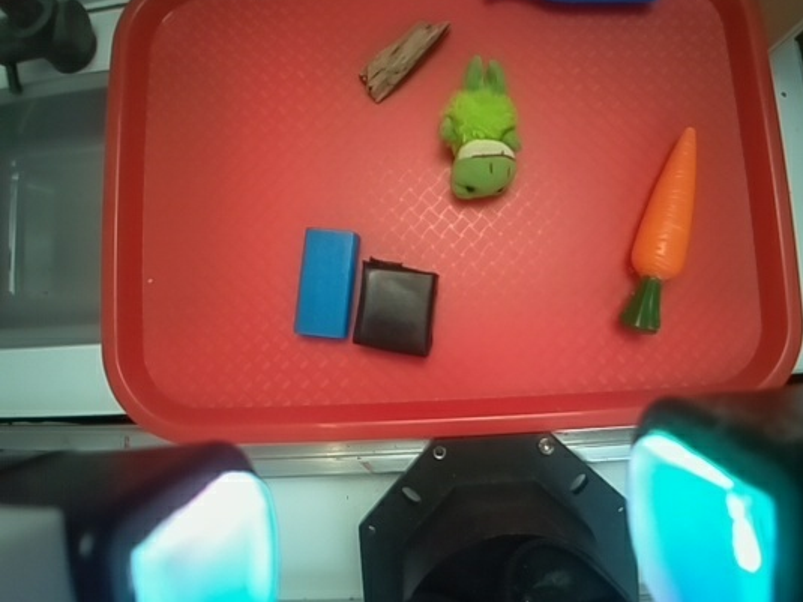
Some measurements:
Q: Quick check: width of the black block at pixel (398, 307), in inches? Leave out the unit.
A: 1.7
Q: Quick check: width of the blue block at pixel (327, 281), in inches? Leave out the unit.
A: 1.2
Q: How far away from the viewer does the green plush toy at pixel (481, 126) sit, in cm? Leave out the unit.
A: 27.3
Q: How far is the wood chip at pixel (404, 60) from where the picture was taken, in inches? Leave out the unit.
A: 11.6
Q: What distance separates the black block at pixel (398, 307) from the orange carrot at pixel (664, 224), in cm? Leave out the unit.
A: 16.0
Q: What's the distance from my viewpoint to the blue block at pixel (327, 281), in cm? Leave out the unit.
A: 28.4
